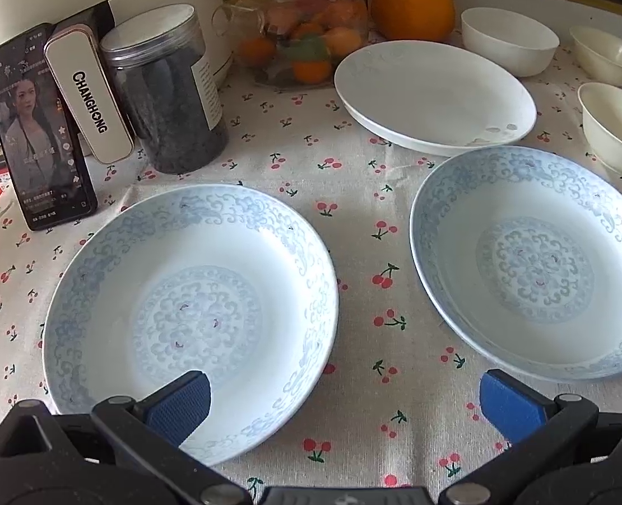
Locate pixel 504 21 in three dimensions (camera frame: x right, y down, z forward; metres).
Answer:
(0.214, -0.270, 0.388)

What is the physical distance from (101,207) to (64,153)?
55 mm

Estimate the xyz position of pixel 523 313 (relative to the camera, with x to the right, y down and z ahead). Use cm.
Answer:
(11.9, 3.3, 21.1)

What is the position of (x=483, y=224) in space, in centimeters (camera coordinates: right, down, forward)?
(11.0, -1.9, 25.2)

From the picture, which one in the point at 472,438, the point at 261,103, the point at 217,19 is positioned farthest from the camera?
the point at 261,103

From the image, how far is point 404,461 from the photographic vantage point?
177mm

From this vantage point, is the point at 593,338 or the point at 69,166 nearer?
the point at 593,338

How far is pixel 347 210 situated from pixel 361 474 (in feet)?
0.542

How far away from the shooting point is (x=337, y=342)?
21.9cm

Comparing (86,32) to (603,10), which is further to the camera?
(603,10)

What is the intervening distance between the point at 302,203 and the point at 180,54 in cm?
13.3

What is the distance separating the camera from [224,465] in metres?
0.183

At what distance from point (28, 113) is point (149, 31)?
0.118 meters

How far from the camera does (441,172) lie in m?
0.252

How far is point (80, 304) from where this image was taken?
0.760ft

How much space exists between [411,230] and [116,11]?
269 mm

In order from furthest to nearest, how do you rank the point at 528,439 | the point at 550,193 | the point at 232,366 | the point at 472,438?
the point at 550,193, the point at 232,366, the point at 472,438, the point at 528,439

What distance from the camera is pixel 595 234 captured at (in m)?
0.240

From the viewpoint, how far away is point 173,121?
0.280 m

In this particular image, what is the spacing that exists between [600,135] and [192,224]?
1.035ft

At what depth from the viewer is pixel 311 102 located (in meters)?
0.349

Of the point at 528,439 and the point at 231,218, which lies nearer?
the point at 528,439

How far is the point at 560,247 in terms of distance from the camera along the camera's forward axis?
0.236 m
